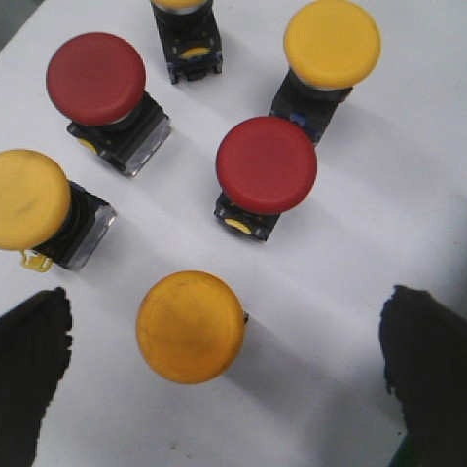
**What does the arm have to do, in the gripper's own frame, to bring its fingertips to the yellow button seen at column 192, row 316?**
You'd move 1.2 cm to the left, 2.0 cm down and 4.6 cm forward.

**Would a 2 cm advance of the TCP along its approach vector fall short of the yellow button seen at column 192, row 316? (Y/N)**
Y.

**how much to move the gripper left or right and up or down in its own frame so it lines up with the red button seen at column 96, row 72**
In the gripper's own frame, pointing the fingers straight at the red button seen at column 96, row 72 calls for a shift of 4.9 cm to the left and 5.8 cm up.

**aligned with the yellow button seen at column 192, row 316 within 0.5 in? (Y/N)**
N.

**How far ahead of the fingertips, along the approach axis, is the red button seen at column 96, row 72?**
Around 9.5 cm to go.

